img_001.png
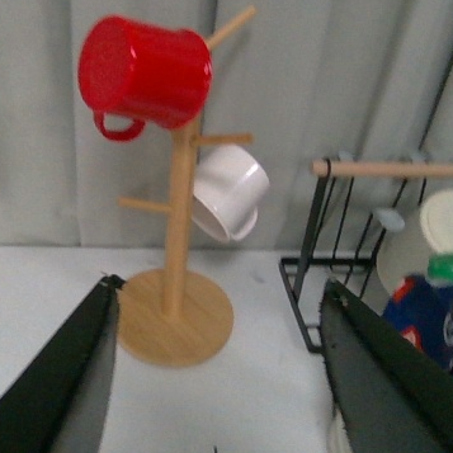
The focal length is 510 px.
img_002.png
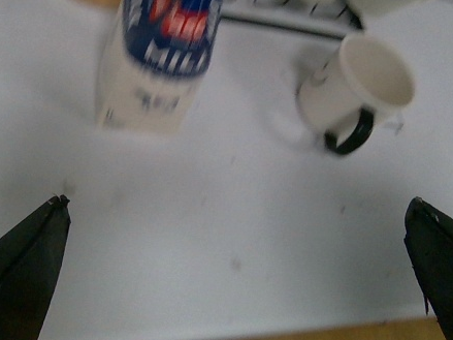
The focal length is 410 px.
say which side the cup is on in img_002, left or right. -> right
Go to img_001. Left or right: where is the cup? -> left
